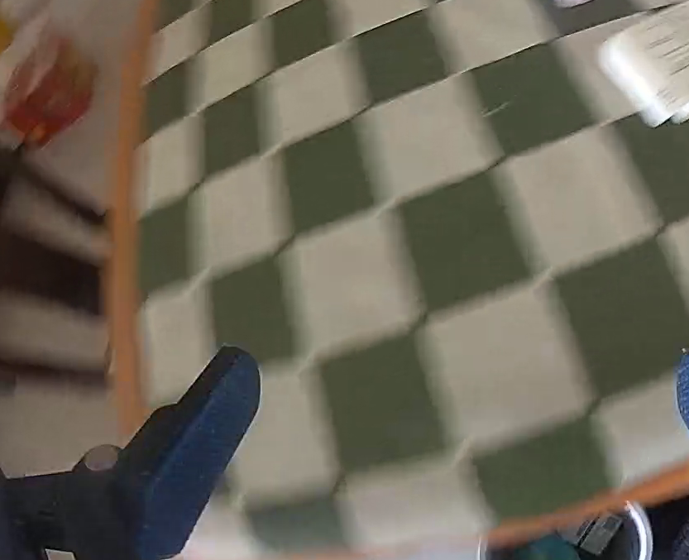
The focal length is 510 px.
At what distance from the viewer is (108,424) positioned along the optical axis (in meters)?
1.393

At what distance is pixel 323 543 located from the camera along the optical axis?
12.38 inches

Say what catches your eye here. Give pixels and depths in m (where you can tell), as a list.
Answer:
- white trash bin (634, 537): 0.605 m
- green-and-white checked table (461, 235)

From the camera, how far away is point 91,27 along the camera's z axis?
2183 millimetres

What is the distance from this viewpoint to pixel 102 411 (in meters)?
1.415

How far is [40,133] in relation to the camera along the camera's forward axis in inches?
75.84
